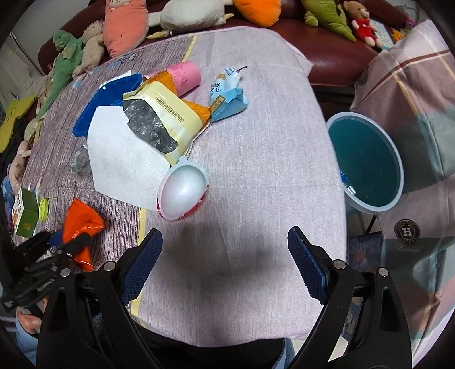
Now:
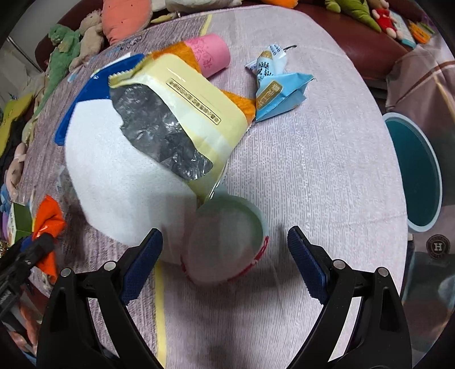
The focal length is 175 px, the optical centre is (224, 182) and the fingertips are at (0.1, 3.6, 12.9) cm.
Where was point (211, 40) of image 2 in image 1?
[187, 67]
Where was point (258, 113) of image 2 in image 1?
[212, 116]
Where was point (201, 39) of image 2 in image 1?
[180, 66]
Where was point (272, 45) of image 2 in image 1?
[227, 69]
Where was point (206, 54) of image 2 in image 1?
[183, 77]
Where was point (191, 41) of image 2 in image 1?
[173, 67]
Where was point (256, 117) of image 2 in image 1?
[210, 118]
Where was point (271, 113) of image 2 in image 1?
[221, 115]
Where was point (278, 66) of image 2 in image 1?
[232, 83]
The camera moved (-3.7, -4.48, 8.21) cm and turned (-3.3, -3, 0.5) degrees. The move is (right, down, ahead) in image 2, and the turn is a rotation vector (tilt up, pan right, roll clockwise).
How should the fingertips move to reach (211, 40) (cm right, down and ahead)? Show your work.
Match in image 1: (187, 67)
Lens distortion: too large to triangulate
Depth by eye ~ 15.2 cm
Right of the camera ~ -1.6 cm
Down from the camera ~ -16.4 cm
Offset = (right, down, depth) - fingertips = (-1.6, -16.4, 15.2) - (0.1, 3.6, 12.9) = (-1.7, -20.0, 2.3) cm
Is that point where the fingertips would close? no
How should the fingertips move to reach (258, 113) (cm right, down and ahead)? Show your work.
Match in image 1: (212, 116)
Lens distortion: too large to triangulate
Depth by eye ~ 14.9 cm
Right of the camera ~ 3.1 cm
Down from the camera ~ -6.3 cm
Offset = (right, down, depth) - fingertips = (3.1, -6.3, 14.9) - (0.1, 3.6, 12.9) = (3.0, -9.9, 2.0) cm
Is that point where the fingertips would close? no
